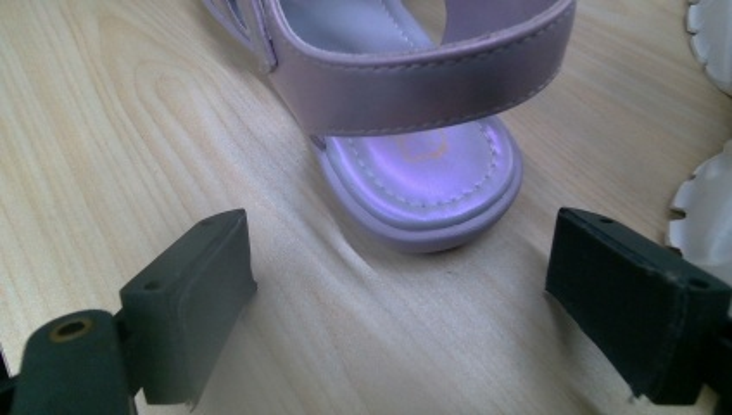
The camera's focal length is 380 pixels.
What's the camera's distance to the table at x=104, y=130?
130 mm from the camera.
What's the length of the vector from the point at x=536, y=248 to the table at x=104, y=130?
It comes to 147 mm.
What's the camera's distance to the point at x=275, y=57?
It's 81 mm away.
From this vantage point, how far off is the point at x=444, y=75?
It's about 63 mm away.
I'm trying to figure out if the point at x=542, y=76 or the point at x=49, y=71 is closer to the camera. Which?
It's the point at x=542, y=76.
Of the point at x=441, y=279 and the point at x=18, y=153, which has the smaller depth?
The point at x=441, y=279, I think.
